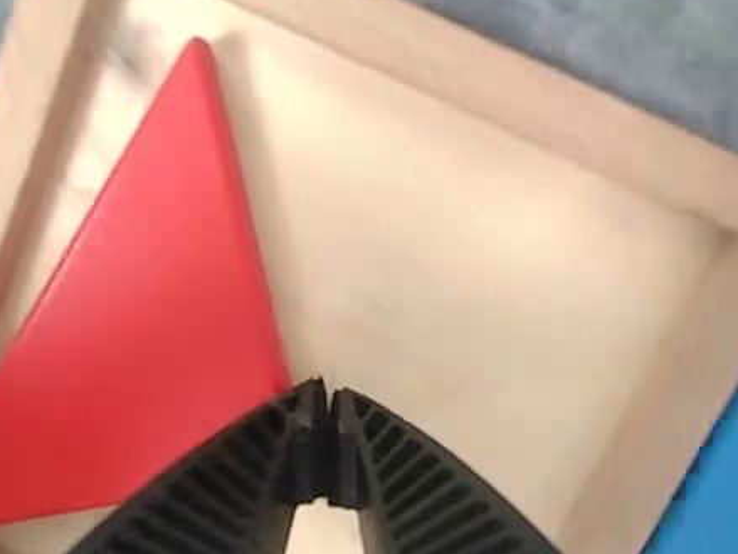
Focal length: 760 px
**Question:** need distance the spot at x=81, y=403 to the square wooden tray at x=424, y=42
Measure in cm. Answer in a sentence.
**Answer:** The estimated distance from the square wooden tray at x=424, y=42 to the spot at x=81, y=403 is 8.2 cm.

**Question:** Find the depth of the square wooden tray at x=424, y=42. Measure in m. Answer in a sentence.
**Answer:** Along the camera's viewing axis, the square wooden tray at x=424, y=42 is 0.113 m out.

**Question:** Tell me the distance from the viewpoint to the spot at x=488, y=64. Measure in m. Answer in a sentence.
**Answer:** The z-distance from the camera to the spot at x=488, y=64 is 0.113 m.

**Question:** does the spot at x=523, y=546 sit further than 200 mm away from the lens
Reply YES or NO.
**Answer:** NO

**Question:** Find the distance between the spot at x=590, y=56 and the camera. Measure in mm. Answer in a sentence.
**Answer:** The estimated depth of the spot at x=590, y=56 from the camera is 119 mm.

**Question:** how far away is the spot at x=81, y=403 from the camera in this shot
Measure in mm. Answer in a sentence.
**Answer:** From where the picture was taken, the spot at x=81, y=403 is about 131 mm away.

